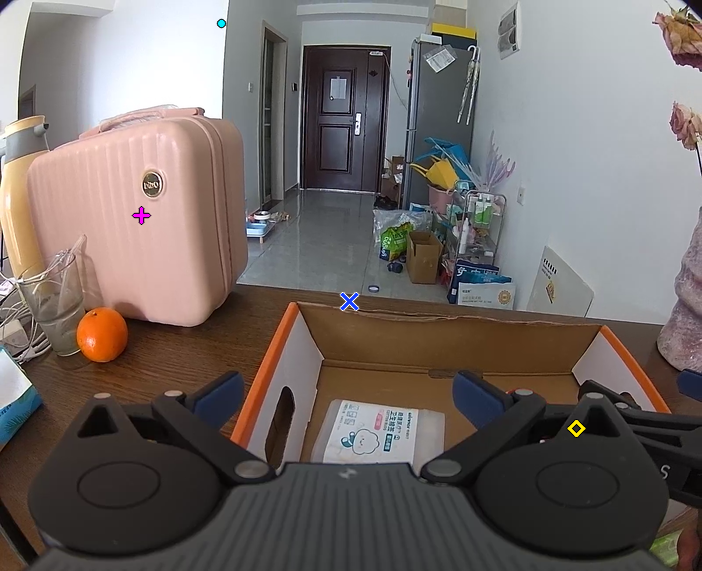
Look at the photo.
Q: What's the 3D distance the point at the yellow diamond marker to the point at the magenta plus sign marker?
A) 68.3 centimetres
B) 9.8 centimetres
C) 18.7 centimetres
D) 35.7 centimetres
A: D
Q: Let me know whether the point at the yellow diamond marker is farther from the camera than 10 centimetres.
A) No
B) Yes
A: A
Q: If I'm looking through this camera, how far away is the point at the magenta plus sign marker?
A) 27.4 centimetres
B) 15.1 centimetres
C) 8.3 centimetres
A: A
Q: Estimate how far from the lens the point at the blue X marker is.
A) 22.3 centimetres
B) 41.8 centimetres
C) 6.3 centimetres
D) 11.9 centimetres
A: B
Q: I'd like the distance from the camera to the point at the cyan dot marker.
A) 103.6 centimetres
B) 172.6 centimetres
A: B
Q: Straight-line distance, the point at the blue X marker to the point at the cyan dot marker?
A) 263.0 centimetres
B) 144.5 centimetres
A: A
